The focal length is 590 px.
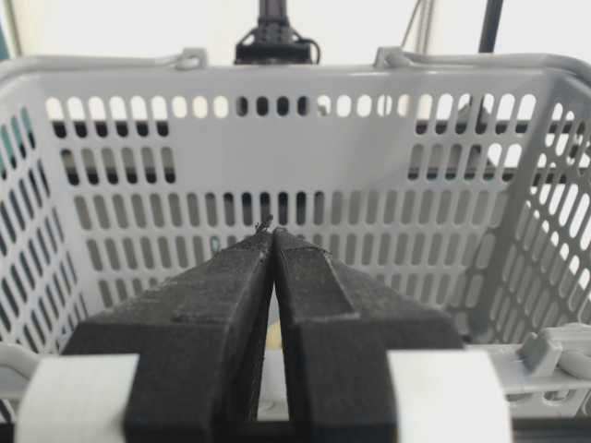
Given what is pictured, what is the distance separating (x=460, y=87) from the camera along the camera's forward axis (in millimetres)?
421

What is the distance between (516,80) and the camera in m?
0.419

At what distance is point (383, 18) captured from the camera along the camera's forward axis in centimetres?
110.3

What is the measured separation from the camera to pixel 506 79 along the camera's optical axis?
0.418 m

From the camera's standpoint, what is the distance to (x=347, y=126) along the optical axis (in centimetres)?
45.1

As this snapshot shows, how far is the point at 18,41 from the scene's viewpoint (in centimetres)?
110.4

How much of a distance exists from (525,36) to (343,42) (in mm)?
404

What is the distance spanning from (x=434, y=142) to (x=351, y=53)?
70.3cm

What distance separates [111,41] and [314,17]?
1.266ft

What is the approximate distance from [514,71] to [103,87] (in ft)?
0.941

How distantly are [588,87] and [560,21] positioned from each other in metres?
0.945

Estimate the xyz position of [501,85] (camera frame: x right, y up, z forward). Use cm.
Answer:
(15.6, 9.5, 42.1)

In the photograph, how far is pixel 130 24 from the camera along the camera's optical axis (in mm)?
1094

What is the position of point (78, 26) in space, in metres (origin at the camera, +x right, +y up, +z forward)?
(-0.387, 0.359, 1.096)

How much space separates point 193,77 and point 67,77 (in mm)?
84

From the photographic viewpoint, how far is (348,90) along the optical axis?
0.419 m

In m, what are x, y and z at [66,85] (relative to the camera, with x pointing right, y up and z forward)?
(-0.149, 0.090, 0.399)

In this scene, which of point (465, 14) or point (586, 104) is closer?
point (586, 104)

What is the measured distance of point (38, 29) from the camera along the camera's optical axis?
1.097 m
